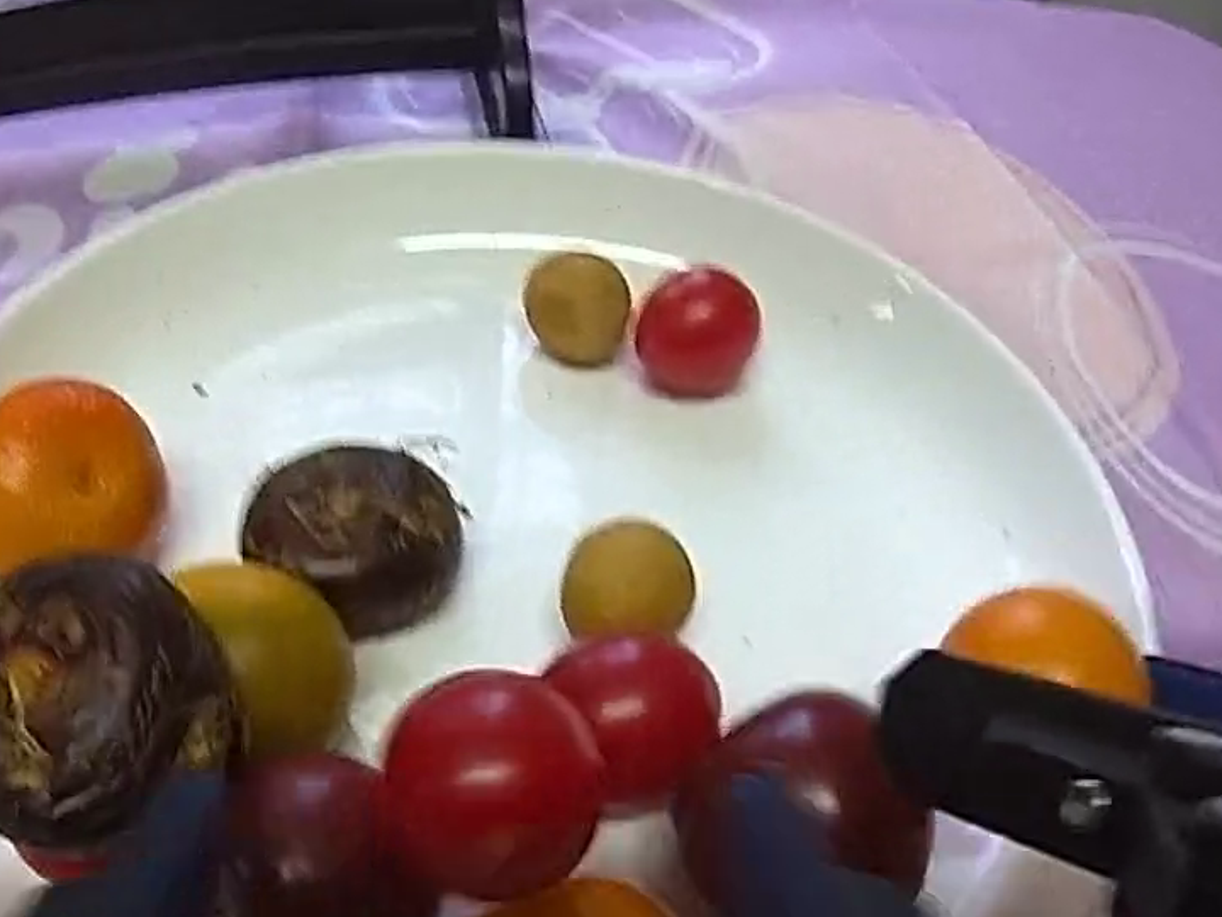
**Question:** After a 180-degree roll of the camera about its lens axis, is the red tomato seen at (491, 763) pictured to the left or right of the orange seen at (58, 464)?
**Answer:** left

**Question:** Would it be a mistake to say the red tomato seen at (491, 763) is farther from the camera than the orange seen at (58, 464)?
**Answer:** yes

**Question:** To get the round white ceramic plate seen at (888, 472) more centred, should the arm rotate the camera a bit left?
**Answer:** no

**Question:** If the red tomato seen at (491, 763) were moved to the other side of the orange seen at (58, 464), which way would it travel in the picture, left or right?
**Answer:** left

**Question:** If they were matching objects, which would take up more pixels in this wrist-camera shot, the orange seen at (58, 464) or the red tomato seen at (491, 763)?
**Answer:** the red tomato

